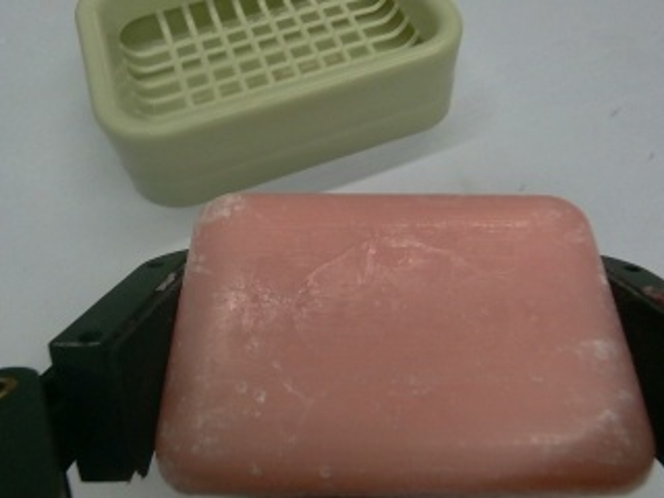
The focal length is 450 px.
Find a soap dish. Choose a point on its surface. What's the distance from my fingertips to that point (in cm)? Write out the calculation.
Where the fingertips would meet: at (378, 279), depth ≈ 11.4 cm
Soap dish: at (301, 106), depth ≈ 13.7 cm
Ahead = object depth − fingertip depth = 13.7 − 11.4 = 2.3 cm
Right of the fingertips ≈ -2.1 cm
Down from the fingertips ≈ -5.1 cm
Total distance = √(ahead² + right² + down²) = √(2.3² + (-2.1)² + (-5.1)²) = 6.0 cm
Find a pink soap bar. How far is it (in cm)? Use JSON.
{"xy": [399, 357], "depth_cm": 6.8}
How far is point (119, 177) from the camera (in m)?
0.16
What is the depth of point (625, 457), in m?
0.06
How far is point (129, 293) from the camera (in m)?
0.07
